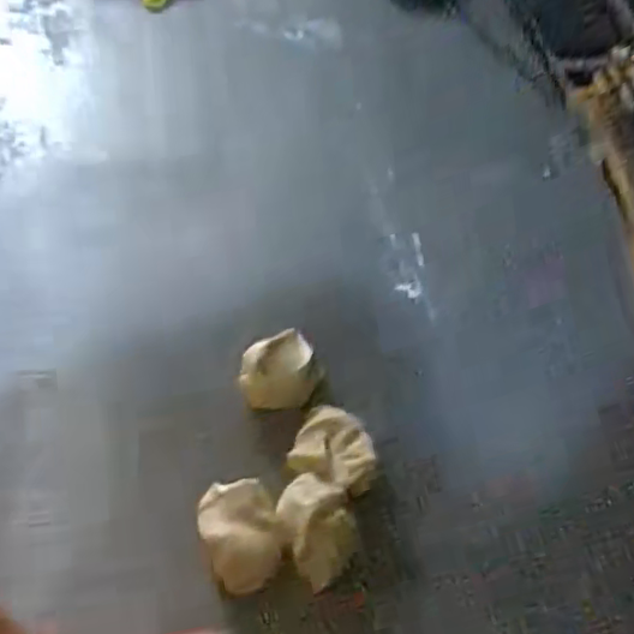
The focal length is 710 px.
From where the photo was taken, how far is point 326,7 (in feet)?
3.16

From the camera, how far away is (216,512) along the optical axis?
46.8 cm

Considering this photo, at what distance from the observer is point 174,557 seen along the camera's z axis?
1.539 ft

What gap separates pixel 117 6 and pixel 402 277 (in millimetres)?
519

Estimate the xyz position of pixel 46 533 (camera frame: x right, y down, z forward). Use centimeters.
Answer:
(-18.8, 15.1, 47.3)

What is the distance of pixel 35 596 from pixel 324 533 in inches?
7.64

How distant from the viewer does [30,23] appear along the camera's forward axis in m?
0.83

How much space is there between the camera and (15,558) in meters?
0.45

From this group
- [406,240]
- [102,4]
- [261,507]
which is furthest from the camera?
[102,4]

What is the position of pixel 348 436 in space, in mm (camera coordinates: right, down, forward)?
(23, 87, 506)

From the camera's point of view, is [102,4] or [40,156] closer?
[40,156]

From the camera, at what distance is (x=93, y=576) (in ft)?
1.49

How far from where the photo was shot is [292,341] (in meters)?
0.54

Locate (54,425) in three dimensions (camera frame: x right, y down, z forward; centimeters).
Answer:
(-20.3, 8.4, 53.2)

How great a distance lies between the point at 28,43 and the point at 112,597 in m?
0.64

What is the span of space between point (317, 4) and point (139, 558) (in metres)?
0.76

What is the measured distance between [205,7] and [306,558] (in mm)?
676

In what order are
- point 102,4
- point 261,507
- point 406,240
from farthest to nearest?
point 102,4 → point 406,240 → point 261,507

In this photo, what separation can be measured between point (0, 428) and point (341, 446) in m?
0.26

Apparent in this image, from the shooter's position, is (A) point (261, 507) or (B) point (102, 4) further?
(B) point (102, 4)

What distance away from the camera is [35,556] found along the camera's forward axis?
458 millimetres

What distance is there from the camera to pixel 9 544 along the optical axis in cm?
46.0
